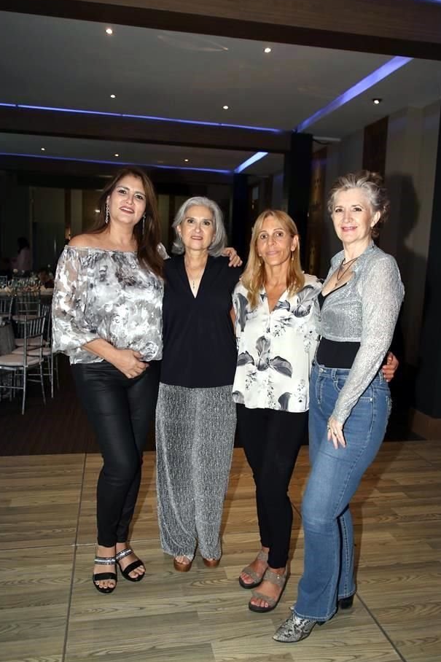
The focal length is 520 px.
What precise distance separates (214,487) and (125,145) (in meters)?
9.65

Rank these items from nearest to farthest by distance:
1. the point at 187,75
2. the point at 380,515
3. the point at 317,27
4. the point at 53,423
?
the point at 380,515 < the point at 317,27 < the point at 53,423 < the point at 187,75

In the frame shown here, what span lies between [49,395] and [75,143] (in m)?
6.72

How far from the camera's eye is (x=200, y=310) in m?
2.22

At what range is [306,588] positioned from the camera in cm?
195

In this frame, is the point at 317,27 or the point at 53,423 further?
the point at 53,423

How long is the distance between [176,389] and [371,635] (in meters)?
1.25

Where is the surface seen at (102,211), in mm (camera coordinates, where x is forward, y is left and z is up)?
(2283, 514, 519)

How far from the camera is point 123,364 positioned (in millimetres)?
2133

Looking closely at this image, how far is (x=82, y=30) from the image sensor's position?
4874mm

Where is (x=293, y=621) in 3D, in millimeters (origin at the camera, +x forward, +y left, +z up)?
(2003, -280, -1117)

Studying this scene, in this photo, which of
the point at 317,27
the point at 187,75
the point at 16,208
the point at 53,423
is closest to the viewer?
the point at 317,27

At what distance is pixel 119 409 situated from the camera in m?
2.18

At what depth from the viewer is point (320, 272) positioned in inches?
388

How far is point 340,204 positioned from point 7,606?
2.08m

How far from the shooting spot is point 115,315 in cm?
217

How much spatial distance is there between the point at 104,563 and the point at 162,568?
303mm

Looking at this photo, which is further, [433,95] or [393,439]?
[433,95]

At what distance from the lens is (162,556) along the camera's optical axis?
2.57 metres

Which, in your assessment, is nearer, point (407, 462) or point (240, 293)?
point (240, 293)

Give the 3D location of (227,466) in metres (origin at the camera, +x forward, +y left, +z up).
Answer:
(2.40, -0.03, -0.62)

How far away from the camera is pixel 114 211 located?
87.6 inches

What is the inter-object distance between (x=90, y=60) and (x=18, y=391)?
3732mm
